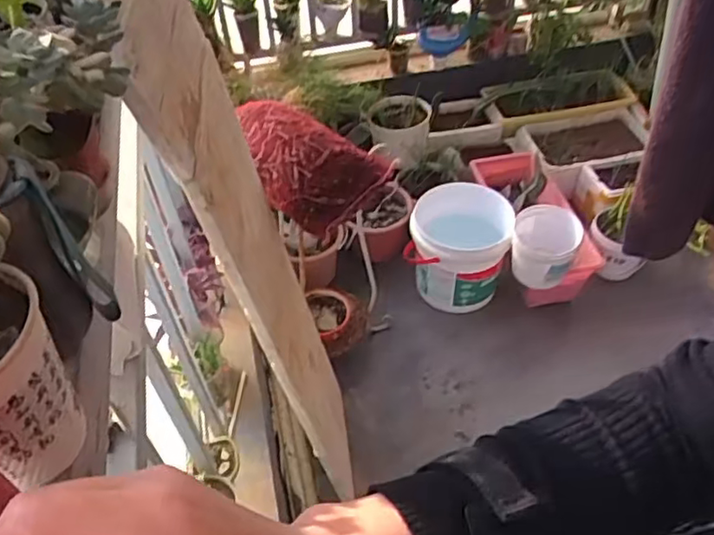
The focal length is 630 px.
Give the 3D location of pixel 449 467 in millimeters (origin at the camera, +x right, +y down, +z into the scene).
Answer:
(43, 94, 294)

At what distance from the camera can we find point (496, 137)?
6.905 ft

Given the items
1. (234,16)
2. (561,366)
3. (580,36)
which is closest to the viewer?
(561,366)

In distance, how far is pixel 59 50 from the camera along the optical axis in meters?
0.362

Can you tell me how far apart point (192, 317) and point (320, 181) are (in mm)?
314

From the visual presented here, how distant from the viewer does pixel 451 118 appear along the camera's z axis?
210.1 cm

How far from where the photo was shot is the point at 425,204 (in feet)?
5.424

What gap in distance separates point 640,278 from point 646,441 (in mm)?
1601

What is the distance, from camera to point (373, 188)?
114.4 centimetres

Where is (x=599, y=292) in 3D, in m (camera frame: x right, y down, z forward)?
(0.677, 0.069, 1.759)

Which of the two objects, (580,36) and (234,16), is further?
(580,36)

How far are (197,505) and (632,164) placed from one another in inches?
76.82

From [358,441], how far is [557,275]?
614 mm

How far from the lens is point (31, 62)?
34.4 cm

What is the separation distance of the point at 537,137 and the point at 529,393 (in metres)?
0.940

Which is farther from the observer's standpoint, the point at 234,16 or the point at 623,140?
the point at 623,140

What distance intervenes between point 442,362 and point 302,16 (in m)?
1.111

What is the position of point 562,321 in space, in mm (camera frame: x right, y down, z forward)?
(563, 148, 1721)

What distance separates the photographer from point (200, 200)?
0.689m

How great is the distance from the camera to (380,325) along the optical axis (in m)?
1.700

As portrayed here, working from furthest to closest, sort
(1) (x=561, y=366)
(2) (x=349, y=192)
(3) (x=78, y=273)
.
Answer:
(1) (x=561, y=366), (2) (x=349, y=192), (3) (x=78, y=273)

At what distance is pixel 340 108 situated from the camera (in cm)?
179.0

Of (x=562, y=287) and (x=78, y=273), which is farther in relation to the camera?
(x=562, y=287)
